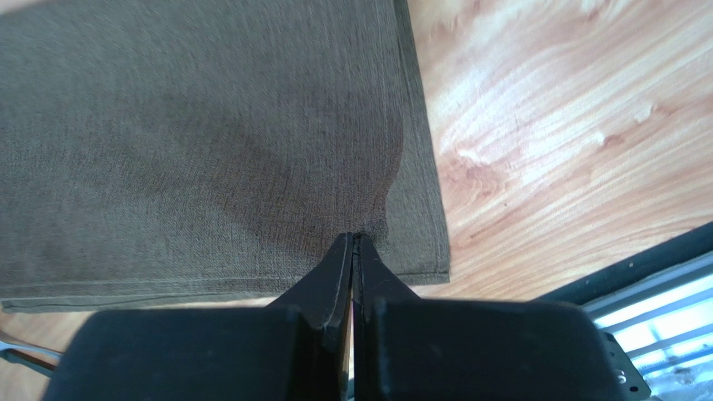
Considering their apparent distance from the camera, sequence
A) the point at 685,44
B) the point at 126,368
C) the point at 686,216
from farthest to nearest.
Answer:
1. the point at 686,216
2. the point at 685,44
3. the point at 126,368

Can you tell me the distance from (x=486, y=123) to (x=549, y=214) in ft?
0.262

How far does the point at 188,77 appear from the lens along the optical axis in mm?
246

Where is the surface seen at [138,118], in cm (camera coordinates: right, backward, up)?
(-15.7, -26.3, 6.0)

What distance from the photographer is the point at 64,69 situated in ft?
0.865

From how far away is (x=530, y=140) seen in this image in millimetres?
232

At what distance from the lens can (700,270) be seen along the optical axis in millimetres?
247

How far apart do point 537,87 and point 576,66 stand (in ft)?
0.076

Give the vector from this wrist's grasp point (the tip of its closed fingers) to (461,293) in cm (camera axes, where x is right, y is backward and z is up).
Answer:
(8.9, -13.8, -5.8)

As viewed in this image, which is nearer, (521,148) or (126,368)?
(126,368)

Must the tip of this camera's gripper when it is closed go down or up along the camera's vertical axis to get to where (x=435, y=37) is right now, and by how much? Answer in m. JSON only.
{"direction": "up", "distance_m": 0.116}

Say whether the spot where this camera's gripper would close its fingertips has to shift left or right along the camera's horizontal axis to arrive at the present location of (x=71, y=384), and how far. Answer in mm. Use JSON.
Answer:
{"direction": "left", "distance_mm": 23}

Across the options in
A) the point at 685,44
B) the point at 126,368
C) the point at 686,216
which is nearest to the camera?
the point at 126,368

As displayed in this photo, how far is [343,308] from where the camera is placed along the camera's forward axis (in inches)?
3.13

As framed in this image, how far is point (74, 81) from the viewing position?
267 mm

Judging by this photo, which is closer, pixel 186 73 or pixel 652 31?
pixel 652 31

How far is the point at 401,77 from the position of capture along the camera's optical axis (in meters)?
0.223

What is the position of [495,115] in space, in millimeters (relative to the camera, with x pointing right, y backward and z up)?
(92, -230, 54)

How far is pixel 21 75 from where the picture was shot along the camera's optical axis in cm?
26.8

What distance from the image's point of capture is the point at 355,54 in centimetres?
21.8

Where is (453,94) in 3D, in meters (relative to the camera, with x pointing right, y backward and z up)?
(0.065, -0.229, 0.067)

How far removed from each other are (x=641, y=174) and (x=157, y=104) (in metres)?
0.331

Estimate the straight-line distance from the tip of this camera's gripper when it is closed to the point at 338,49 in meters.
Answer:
0.129

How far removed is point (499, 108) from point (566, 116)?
0.134 feet

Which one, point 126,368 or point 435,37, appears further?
point 435,37

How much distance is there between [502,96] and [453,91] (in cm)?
3.1

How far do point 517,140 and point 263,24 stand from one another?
0.588 feet
